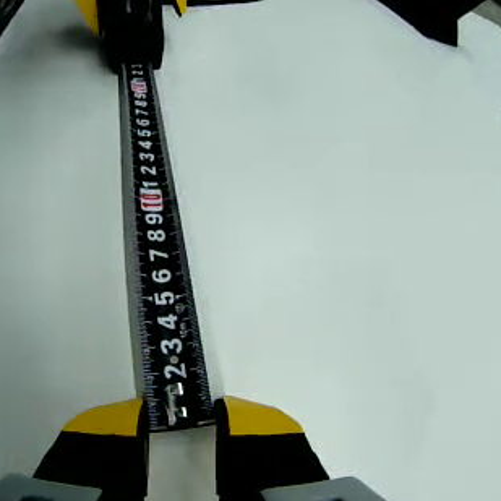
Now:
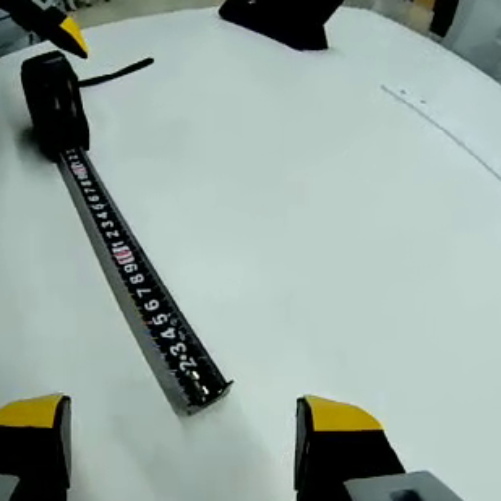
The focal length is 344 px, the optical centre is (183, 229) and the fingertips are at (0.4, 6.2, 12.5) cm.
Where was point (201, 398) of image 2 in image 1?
[173, 421]
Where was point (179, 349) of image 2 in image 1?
[172, 347]
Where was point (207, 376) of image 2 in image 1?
[192, 395]
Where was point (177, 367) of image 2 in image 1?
[160, 370]
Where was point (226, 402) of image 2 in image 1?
[206, 431]
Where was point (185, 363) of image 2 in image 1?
[173, 369]
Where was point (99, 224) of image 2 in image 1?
[137, 154]
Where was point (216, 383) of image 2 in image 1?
[199, 409]
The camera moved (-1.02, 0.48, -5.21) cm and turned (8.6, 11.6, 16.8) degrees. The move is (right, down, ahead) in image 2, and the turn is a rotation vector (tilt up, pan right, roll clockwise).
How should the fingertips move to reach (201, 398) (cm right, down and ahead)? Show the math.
In image 1: (173, 421)
Lens distortion: significant, but it mostly cancels in the depth
Without the rotation = (173, 421) rotated by (-8.6, -11.6, -16.8) degrees = (170, 502)
Shift in y = 502 - 398 = 104 px
Pixels from centre = 502 - 229 = 273 px
Depth = (focal length * move down - pixels from centre * move ahead) / shift = (344 * 0.48 - 273 * (-5.21)) / 104 = (165.12 - (-1422.33)) / 104 = 1587.45 / 104 = 15.3 cm
Right of the camera: about 0.9 cm
Down from the camera: about 8.2 cm
Offset = (right, down, depth) - fingertips = (0.9, 8.2, 15.3) - (0.4, 6.2, 12.5) = (0.5, 2.0, 2.8) cm
Would the fingertips close on that exact spot? no
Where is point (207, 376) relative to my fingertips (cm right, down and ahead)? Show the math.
In image 1: (192, 395)
Lens distortion: significant, but it mostly cancels in the depth
Without the rotation = (192, 395) rotated by (-8.6, -11.6, -16.8) degrees = (181, 463)
Shift in y = 463 - 376 = 87 px
Pixels from centre = 463 - 229 = 234 px
Depth = (focal length * move down - pixels from centre * move ahead) / shift = (344 * 0.48 - 234 * (-5.21)) / 87 = (165.12 - (-1219.14)) / 87 = 1384.26 / 87 = 15.9 cm
Right of the camera: about 1.2 cm
Down from the camera: about 7.3 cm
Offset = (right, down, depth) - fingertips = (1.2, 7.3, 15.9) - (0.4, 6.2, 12.5) = (0.8, 1.1, 3.4) cm
Would the fingertips close on that exact spot? no
